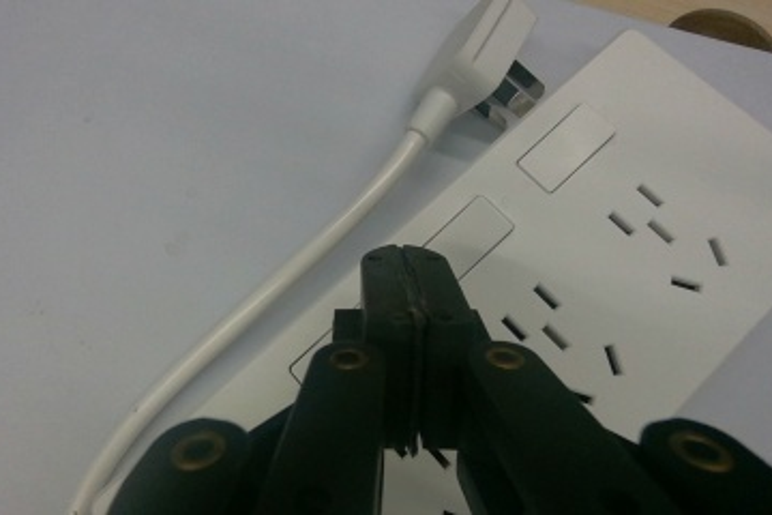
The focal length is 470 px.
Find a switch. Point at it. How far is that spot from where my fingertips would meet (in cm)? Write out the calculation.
Where the fingertips would meet: at (396, 284), depth ≈ 11.2 cm
Switch: at (468, 234), depth ≈ 13.2 cm
Forward = object depth - fingertip depth = 13.2 - 11.2 = 2.0 cm
Right of the fingertips ≈ 2.2 cm
Down from the fingertips ≈ -1.3 cm
Straight-line distance = √(forward² + right² + down²) = √(2.0² + 2.2² + (-1.3)²) = 3.2 cm
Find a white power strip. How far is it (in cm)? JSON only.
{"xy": [659, 194], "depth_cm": 13.2}
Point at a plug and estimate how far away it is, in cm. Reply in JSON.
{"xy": [479, 48], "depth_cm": 13.6}
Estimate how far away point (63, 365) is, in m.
0.153
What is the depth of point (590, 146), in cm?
13.6
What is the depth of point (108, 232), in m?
0.164
